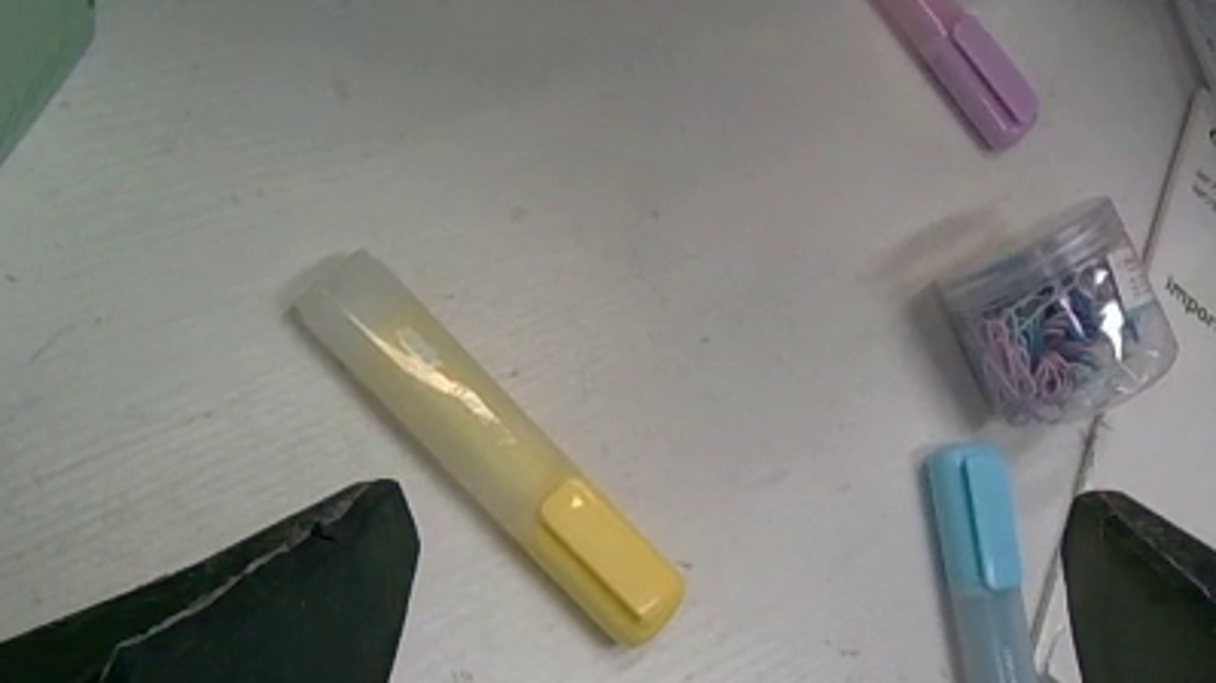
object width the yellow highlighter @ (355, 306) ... 2 cm
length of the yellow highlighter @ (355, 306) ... 12 cm
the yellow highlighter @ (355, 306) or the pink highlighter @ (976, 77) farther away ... the pink highlighter
